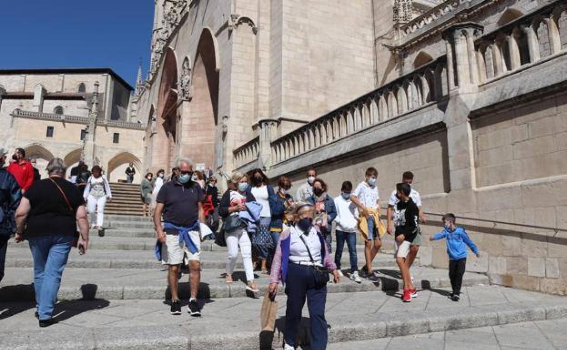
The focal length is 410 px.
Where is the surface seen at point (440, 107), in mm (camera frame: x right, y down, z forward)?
(2978, -1284, 7742)

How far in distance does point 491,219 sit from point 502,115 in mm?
1701

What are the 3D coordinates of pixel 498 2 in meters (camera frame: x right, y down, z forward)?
(6.83, -5.47, 12.95)

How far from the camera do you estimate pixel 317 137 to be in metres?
12.1

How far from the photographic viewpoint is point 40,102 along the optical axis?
55750 mm

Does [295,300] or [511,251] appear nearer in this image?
[295,300]

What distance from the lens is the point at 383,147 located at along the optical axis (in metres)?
9.10

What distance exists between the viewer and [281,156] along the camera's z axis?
14.1 m

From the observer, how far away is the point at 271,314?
3463 millimetres

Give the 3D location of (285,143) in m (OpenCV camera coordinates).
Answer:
(0.09, -1.06, 13.88)

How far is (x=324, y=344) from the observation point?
3.33 metres

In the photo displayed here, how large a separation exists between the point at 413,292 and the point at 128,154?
4808 cm

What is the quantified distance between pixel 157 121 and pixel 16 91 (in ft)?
137

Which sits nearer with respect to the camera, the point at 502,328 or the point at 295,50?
the point at 502,328

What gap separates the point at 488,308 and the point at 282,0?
14.4m

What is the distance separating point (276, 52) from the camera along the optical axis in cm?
1628

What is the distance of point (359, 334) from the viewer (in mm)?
3918

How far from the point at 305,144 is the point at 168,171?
2274 centimetres

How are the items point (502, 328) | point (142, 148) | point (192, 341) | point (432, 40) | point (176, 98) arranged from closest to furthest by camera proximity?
point (192, 341) < point (502, 328) < point (432, 40) < point (176, 98) < point (142, 148)

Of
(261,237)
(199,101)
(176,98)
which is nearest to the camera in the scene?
(261,237)

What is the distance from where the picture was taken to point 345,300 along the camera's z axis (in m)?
5.26

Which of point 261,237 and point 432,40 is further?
point 432,40

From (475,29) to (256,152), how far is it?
368 inches
